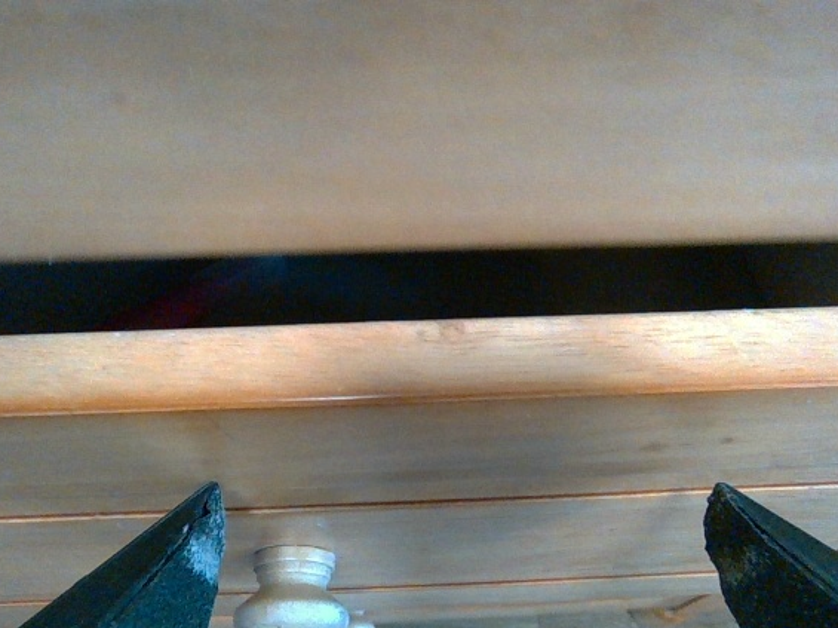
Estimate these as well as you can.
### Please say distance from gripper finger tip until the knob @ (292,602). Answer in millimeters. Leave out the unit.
39

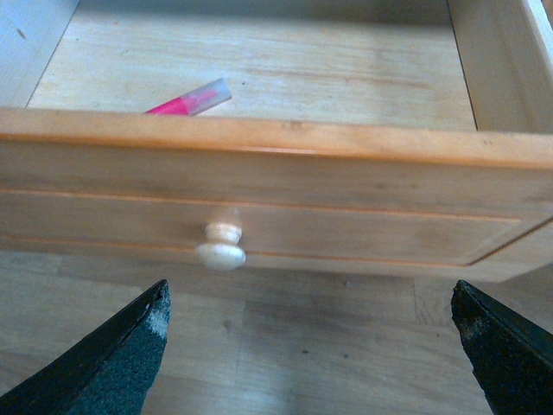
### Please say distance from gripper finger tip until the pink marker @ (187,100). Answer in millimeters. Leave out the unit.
192

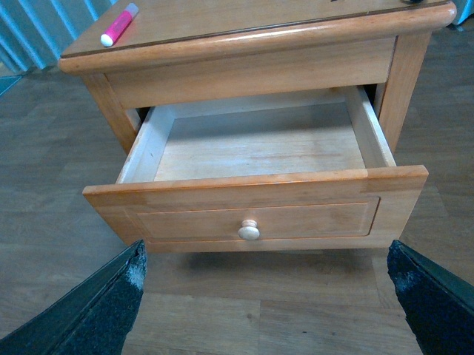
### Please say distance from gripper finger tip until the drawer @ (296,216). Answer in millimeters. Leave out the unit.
244

